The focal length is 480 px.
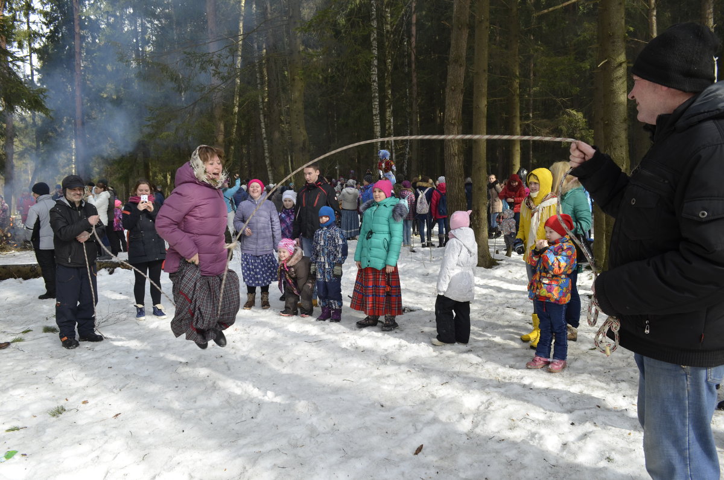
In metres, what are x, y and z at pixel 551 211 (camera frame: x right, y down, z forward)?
(2.26, -0.35, 5.68)

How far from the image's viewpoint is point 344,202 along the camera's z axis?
1437 centimetres

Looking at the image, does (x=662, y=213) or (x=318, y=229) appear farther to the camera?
(x=318, y=229)

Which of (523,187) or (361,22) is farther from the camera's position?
(361,22)

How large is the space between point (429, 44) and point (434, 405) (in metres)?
23.6

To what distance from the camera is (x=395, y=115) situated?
1062 inches

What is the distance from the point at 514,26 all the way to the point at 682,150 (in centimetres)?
1289

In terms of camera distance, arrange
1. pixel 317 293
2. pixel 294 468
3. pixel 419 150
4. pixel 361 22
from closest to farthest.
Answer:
1. pixel 294 468
2. pixel 317 293
3. pixel 361 22
4. pixel 419 150

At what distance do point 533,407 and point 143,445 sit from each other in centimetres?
323

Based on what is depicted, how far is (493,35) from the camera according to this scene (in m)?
16.0

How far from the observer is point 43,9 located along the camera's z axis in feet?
76.1

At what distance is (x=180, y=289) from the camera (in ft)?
15.5

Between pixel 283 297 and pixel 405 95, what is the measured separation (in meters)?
19.4

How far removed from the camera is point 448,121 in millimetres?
9383

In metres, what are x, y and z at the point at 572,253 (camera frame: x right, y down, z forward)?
(2.18, 0.14, 4.93)

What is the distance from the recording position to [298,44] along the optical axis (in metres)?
12.6

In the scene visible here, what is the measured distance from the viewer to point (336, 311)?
7.08m

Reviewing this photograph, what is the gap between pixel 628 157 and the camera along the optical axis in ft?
23.8

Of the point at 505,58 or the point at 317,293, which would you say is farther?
the point at 505,58

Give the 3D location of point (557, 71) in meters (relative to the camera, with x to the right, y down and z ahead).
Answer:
(5.43, -4.69, 13.27)

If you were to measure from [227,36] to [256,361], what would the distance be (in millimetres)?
11484

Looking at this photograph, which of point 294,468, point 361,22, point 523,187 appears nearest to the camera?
point 294,468

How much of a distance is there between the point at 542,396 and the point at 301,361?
262cm
